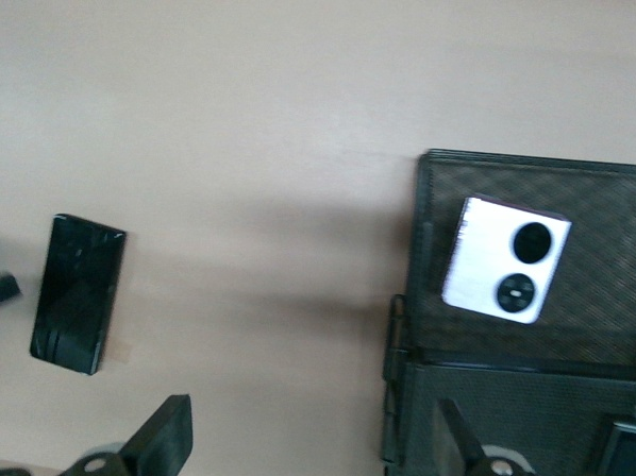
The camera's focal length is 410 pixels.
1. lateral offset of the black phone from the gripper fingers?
Probably 10.1 inches to the left.
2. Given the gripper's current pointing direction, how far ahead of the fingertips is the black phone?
It's 9.9 inches.
